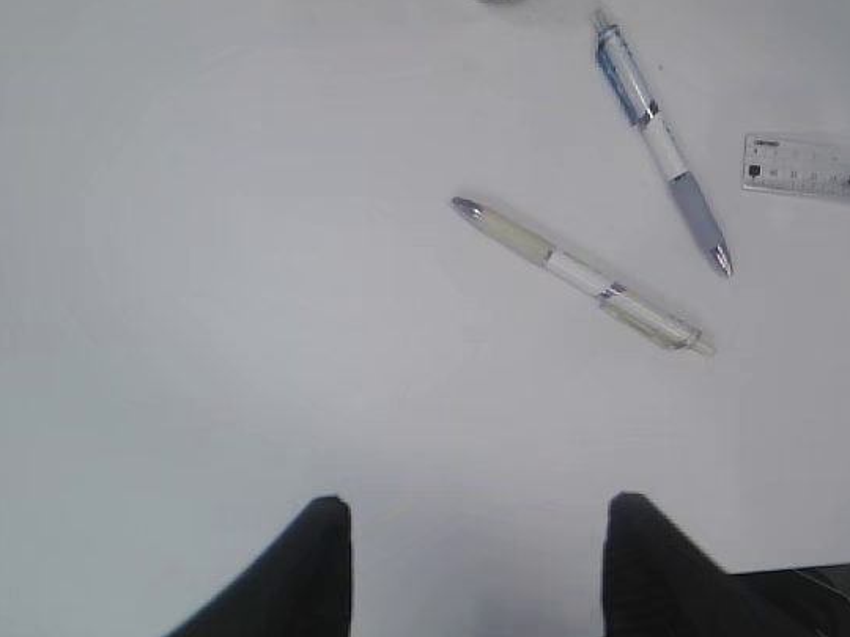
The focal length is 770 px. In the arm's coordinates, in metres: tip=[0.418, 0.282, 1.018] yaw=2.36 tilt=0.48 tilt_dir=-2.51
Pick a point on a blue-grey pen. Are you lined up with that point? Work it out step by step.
Blue-grey pen: pixel (614, 58)
Where the gripper would land: (427, 466)
Gap right in the image: about 0.088 m
Gap up in the image: about 0.202 m
Image right, in the arm's axes = (cos(yaw), sin(yaw)) = (cos(2.36), sin(2.36)) = (-0.710, 0.704)
Image up, in the arm's axes = (-sin(yaw), cos(yaw)) = (-0.704, -0.710)
Move = gap right * image right + gap up * image up = 0.088 * (-0.710, 0.704) + 0.202 * (-0.704, -0.710) = (-0.205, -0.081) m
Target = tip + move = (0.418, 0.282) + (-0.205, -0.081) = (0.213, 0.201) m
Distance to move = sqrt((-0.205)^2 + (-0.081)^2) = 0.220 m
Lined up (within 0.02 m)? 0.220 >= 0.02, so no
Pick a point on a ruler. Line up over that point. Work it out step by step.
Ruler: pixel (783, 164)
Where the gripper would land: (427, 466)
Gap right in the image: about 0.178 m
Gap up in the image: about 0.154 m
Image right, in the arm's axes = (cos(yaw), sin(yaw)) = (cos(2.36), sin(2.36)) = (-0.710, 0.704)
Image up, in the arm's axes = (-sin(yaw), cos(yaw)) = (-0.704, -0.710)
Move = gap right * image right + gap up * image up = 0.178 * (-0.710, 0.704) + 0.154 * (-0.704, -0.710) = (-0.235, 0.016) m
Target = tip + move = (0.418, 0.282) + (-0.235, 0.016) = (0.183, 0.298) m
Distance to move = sqrt((-0.235)^2 + 0.016^2) = 0.236 m
Lined up to begin with (within 0.02 m)? 0.236 >= 0.02, so no
